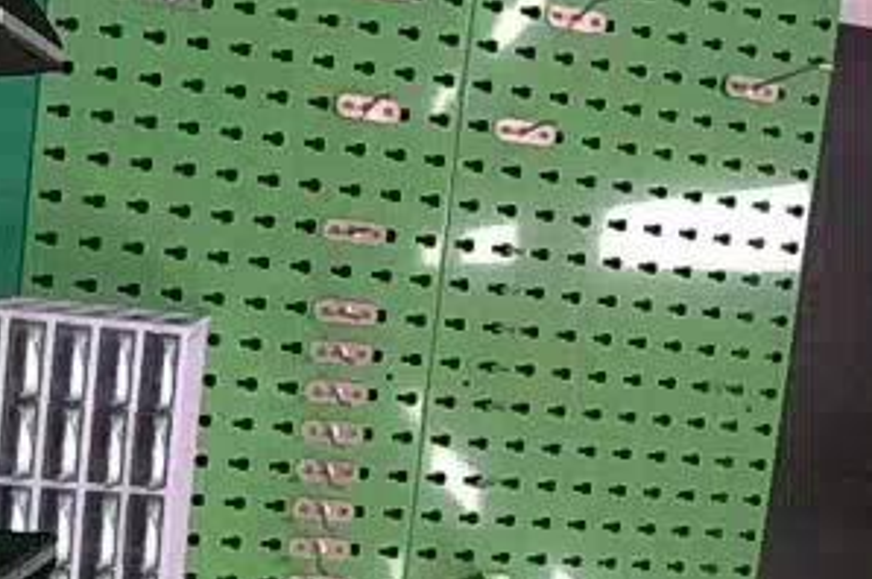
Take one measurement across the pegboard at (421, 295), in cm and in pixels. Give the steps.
True span ≈ 93.9 cm
Edge pixels: (62, 295), (794, 295)
Span in pixels = 794 - 62 = 732 px
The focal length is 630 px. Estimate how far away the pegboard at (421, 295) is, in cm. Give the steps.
Depth = focal length × true span / span in pixels = 630 × 93.9 / 732 = 80.8 cm
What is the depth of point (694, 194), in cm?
83.2
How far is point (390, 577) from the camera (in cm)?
80.3
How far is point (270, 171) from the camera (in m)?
0.757
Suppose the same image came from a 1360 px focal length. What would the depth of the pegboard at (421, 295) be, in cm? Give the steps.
Depth = focal length × true span / span in pixels = 1360 × 93.9 / 732 = 174.5 cm
